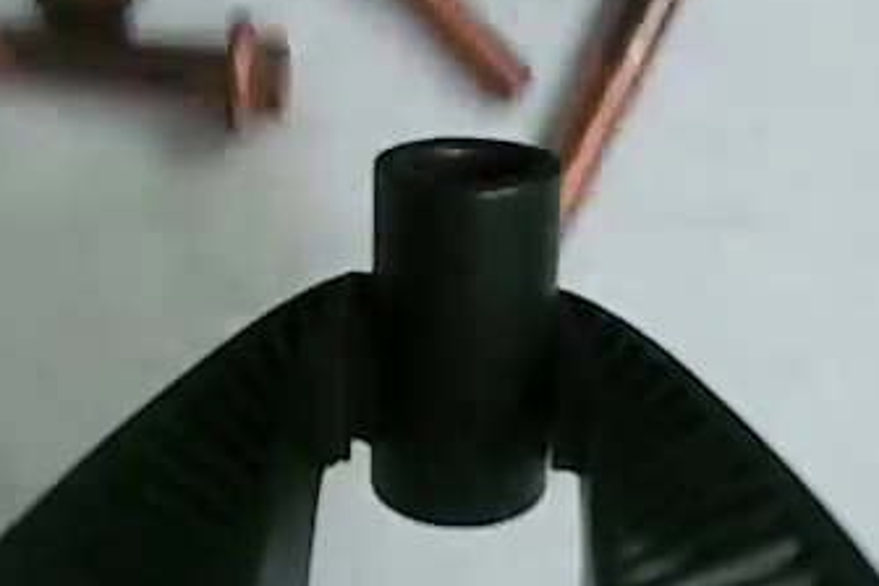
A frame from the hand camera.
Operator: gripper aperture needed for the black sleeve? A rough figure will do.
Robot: 2 cm.
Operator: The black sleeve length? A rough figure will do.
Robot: 4 cm.
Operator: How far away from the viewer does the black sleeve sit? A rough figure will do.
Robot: 12 cm.
